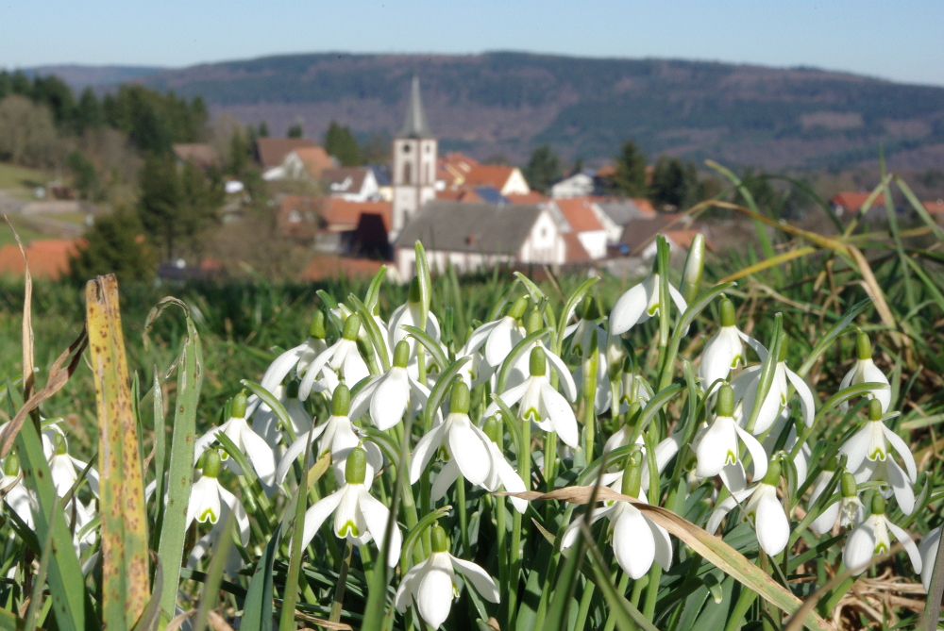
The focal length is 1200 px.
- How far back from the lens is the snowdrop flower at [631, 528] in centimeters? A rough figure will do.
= 34
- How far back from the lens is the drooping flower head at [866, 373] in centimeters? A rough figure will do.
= 35
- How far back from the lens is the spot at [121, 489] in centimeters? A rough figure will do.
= 34
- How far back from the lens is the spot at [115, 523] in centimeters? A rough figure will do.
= 34
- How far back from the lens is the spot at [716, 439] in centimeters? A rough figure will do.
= 34
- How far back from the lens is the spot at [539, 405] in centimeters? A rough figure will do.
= 34
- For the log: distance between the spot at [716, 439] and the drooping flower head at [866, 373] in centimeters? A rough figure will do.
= 5
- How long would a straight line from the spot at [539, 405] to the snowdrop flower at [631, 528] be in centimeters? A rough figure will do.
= 4
